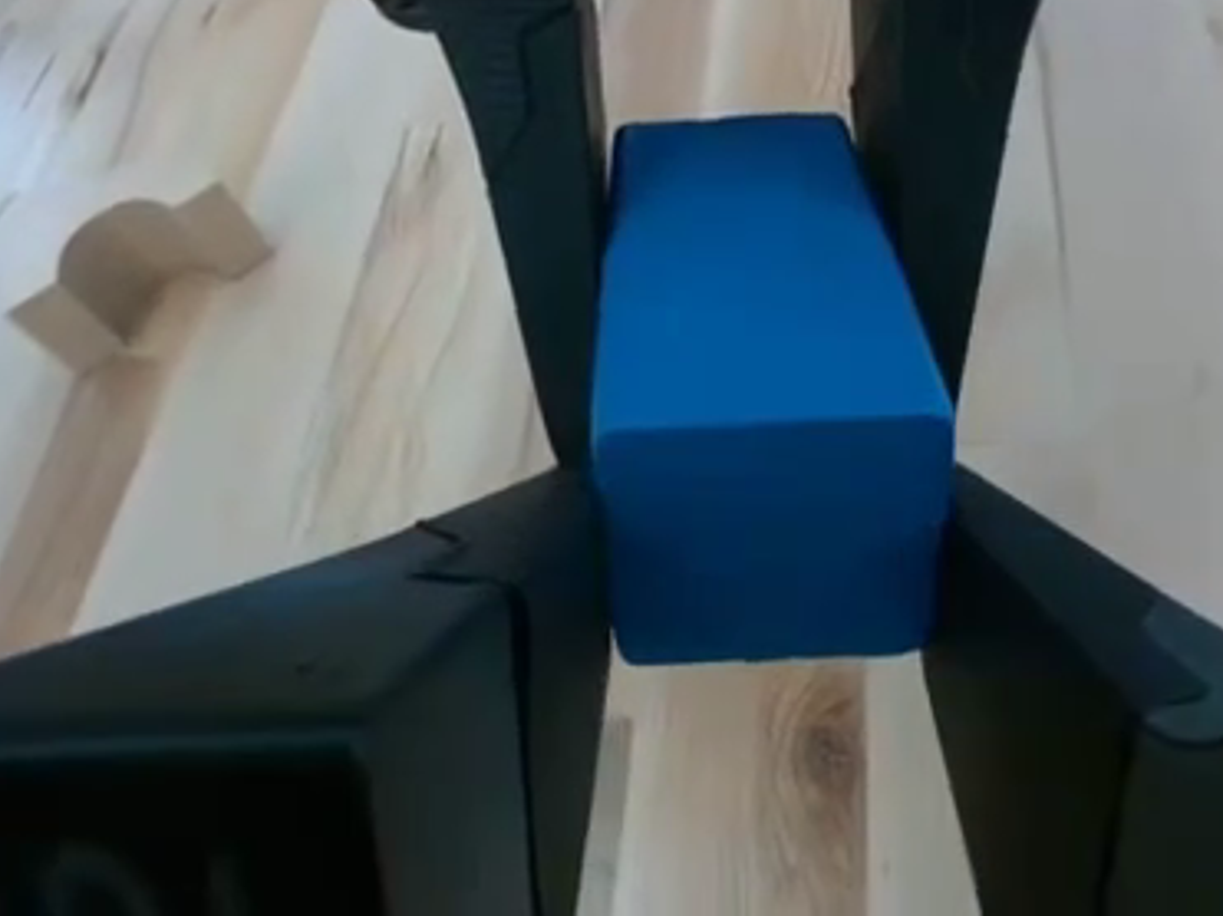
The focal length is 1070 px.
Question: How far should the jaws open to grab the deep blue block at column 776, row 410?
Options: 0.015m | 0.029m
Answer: 0.029m

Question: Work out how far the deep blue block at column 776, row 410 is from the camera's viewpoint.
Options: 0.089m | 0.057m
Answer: 0.089m

